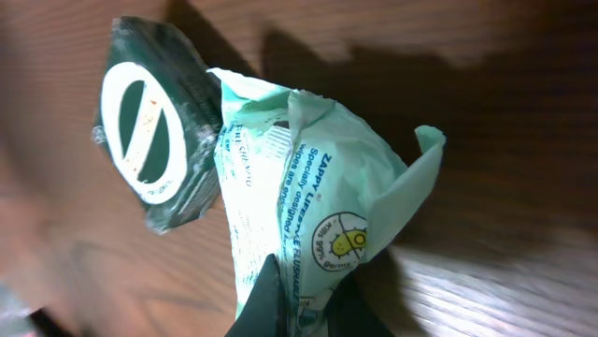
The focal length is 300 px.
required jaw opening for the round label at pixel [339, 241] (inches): 0.5
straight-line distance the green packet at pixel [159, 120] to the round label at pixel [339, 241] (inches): 3.1
